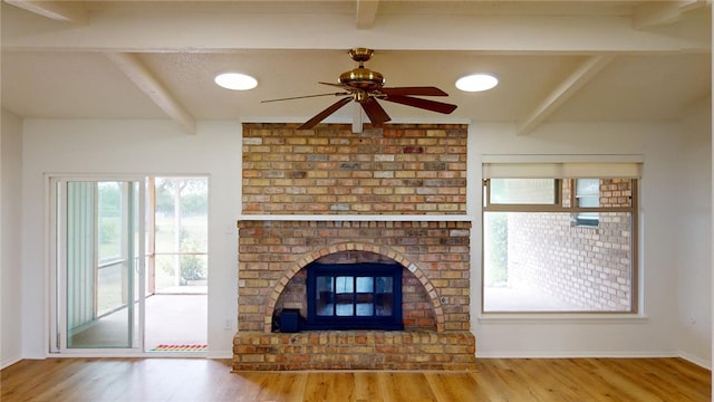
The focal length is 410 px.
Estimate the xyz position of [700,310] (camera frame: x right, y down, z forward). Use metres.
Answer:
(3.25, 1.04, 3.87)

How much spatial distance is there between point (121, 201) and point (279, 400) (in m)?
2.51

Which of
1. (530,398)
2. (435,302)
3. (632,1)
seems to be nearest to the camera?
(632,1)

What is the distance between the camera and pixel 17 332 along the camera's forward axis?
153 inches

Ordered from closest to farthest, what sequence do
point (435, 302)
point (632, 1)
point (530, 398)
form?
point (632, 1) < point (530, 398) < point (435, 302)

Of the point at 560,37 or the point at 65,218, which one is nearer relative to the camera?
the point at 560,37

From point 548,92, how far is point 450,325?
88.3 inches

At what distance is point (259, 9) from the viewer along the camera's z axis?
2.39 meters

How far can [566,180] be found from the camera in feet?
13.5

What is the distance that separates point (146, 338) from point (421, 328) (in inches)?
119

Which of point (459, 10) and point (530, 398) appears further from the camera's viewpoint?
point (530, 398)

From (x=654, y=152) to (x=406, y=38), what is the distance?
3.15 meters

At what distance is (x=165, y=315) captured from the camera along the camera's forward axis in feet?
18.2

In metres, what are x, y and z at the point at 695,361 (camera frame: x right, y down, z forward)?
(3.19, 1.51, 3.85)

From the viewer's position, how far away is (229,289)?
3971mm

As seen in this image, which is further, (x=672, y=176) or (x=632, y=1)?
(x=672, y=176)

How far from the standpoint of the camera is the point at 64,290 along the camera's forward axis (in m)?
4.03

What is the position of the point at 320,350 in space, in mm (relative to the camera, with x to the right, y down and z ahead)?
(-326, 1337, 3674)

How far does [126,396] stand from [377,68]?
3.14 m

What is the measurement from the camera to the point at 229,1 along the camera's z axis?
7.59 feet

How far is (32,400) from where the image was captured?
10.1 ft

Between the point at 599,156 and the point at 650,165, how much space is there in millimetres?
536

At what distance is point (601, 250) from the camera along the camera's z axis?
163 inches
